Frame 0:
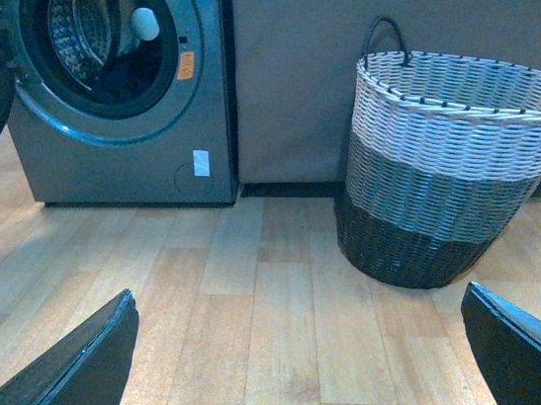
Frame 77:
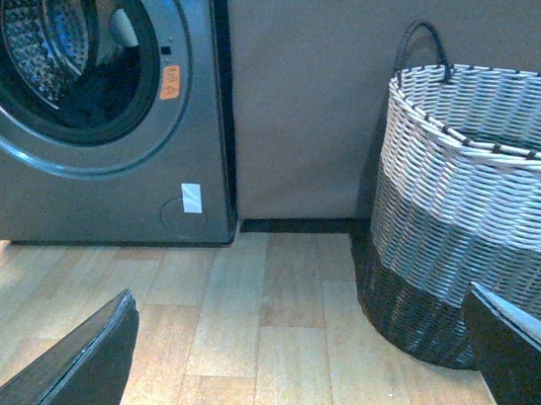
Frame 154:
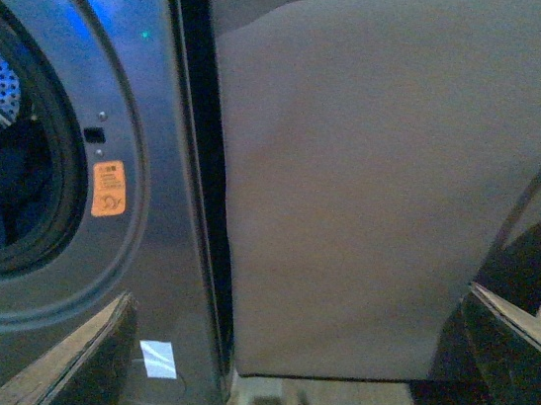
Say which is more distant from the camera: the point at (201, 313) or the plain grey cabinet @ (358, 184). point at (201, 313)
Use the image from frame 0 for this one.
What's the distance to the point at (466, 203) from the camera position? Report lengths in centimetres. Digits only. 74.3
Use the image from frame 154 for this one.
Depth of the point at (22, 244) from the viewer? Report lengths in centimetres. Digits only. 40.2
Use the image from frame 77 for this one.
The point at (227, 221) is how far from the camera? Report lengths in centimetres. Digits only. 91.6
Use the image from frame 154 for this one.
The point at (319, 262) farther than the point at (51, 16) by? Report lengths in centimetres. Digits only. 10.7
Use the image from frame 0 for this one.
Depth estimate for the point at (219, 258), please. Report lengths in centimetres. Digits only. 95.7
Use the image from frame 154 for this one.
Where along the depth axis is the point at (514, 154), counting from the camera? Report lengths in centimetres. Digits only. 30.0
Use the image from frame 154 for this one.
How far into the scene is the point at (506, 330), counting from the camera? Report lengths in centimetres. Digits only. 8.4
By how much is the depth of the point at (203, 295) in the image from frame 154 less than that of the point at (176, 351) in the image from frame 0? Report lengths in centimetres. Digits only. 32.8
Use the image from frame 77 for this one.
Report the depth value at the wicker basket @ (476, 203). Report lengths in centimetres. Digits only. 53.2
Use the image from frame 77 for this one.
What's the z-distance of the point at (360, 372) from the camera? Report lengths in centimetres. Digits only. 68.7
